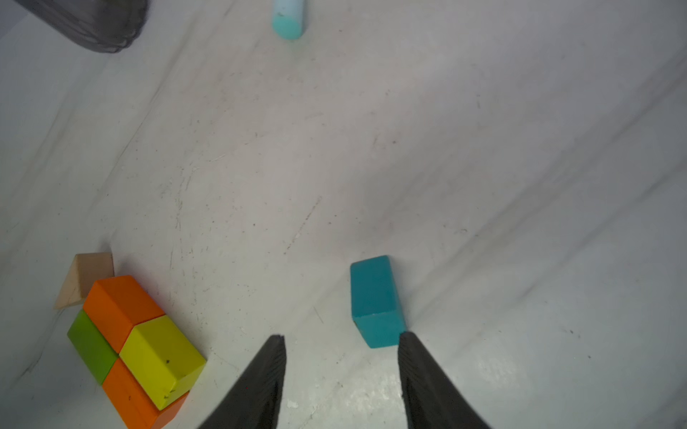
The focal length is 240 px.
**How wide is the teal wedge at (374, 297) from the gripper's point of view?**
3.2cm.

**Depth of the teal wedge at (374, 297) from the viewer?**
15.8cm.

